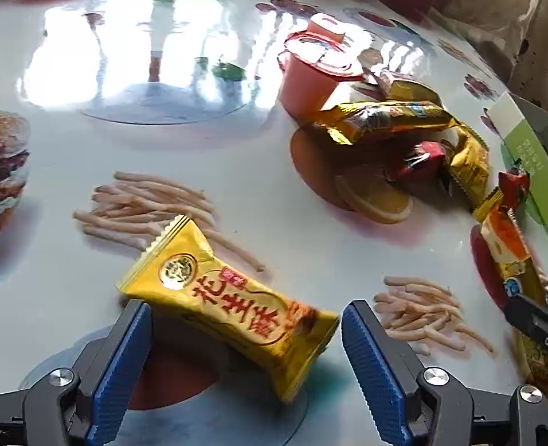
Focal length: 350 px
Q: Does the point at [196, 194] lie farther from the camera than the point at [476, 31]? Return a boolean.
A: False
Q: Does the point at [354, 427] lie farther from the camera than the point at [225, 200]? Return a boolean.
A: False
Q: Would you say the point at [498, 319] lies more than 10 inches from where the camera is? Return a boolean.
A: False
